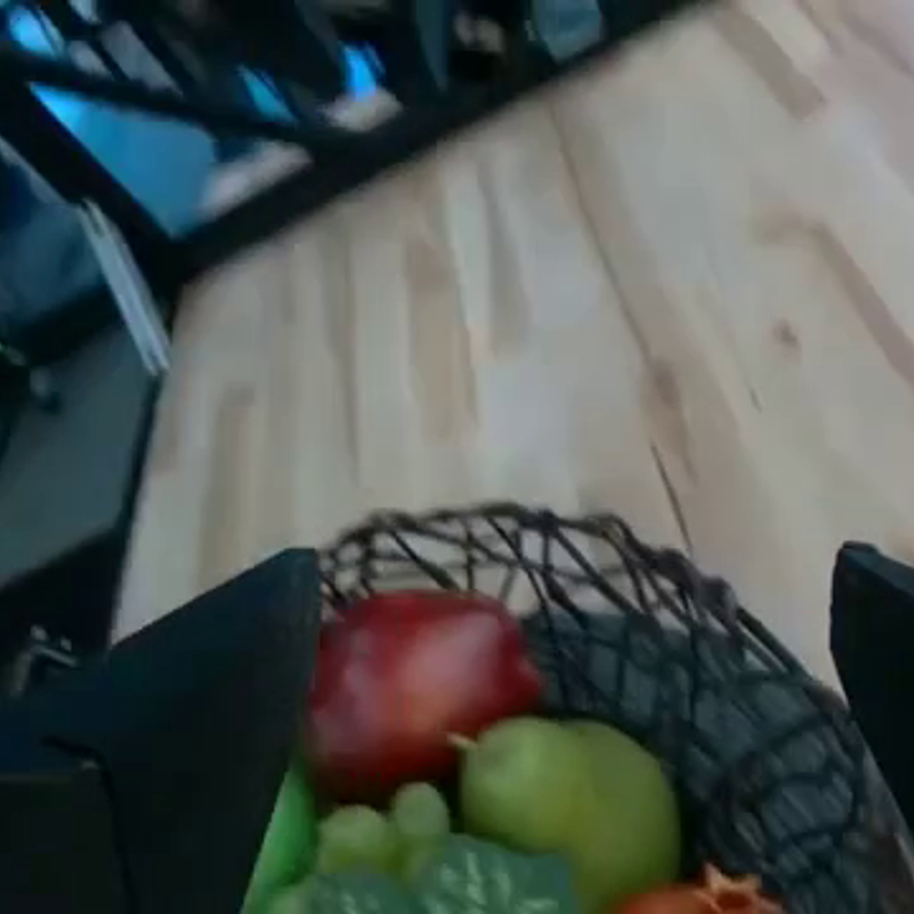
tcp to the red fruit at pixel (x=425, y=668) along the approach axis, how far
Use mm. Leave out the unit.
140
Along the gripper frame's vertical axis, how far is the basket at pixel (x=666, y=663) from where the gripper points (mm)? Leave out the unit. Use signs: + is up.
-134
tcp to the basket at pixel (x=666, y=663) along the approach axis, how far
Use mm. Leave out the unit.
181
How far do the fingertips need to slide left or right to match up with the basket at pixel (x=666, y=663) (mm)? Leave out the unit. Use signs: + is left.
-48
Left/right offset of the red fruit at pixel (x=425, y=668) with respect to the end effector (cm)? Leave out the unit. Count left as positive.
4.2
